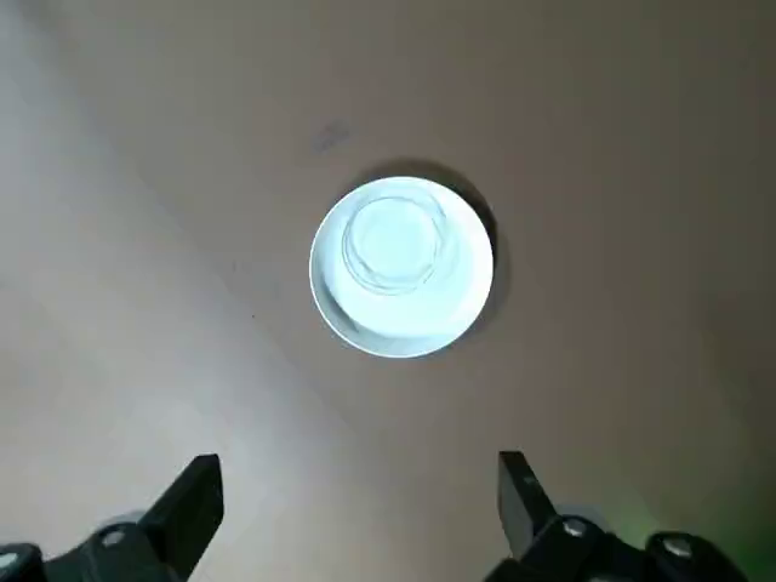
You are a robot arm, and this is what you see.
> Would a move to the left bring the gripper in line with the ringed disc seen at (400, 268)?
No
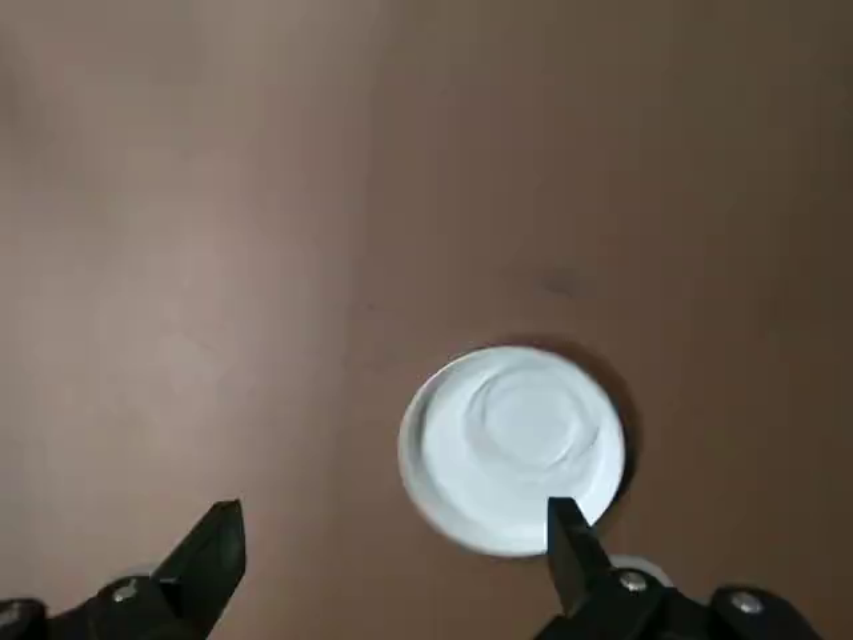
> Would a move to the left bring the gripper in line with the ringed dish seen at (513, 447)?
No
